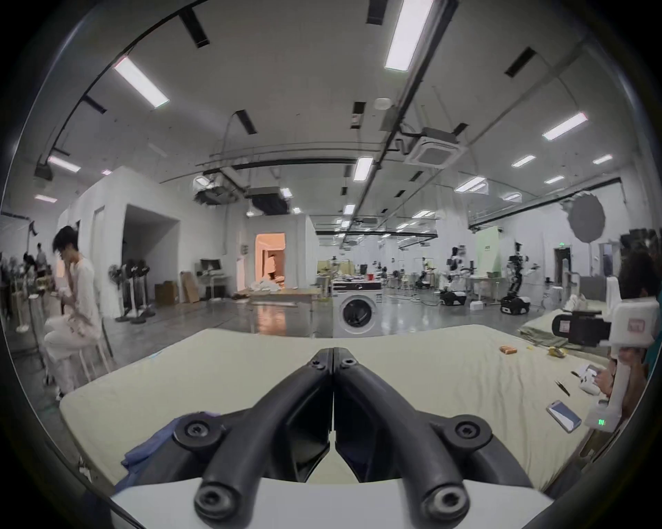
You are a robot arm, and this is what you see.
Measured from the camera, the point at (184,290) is 4.5 meters away.
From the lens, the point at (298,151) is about 6.1 meters away.
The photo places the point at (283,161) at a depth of 4.5 meters.
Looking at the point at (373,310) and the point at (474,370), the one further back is the point at (373,310).
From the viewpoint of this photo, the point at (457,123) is 4.1 meters away.
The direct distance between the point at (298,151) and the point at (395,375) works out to 7.2 meters.
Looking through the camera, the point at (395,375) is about 0.7 meters away.
